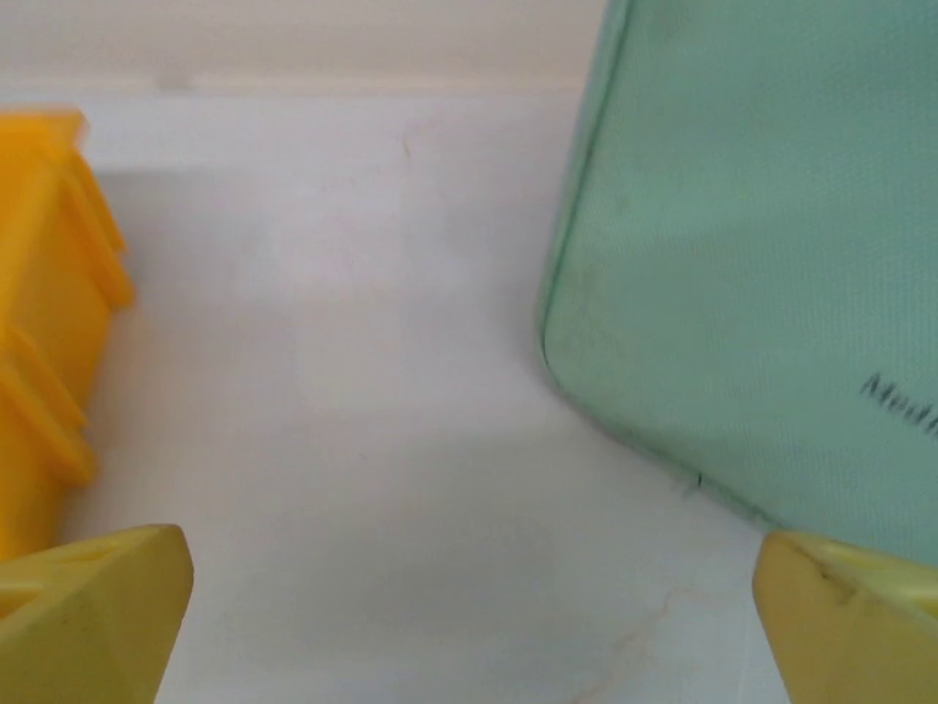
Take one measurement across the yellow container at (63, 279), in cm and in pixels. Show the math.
True size ≈ 14.7 cm
Edge pixels: (65, 110), (65, 493)
Size in the image = 493 − 110 = 383 px
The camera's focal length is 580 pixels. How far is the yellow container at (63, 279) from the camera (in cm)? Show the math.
Distance from the camera = focal length × true size / size in the image = 580 × 14.7 / 383 = 22.3 cm
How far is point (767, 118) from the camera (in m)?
0.144
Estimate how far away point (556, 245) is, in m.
0.208
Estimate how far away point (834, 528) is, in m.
0.198
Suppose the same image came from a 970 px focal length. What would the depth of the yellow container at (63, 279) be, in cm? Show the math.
Distance from the camera = focal length × true size / size in the image = 970 × 14.7 / 383 = 37.2 cm
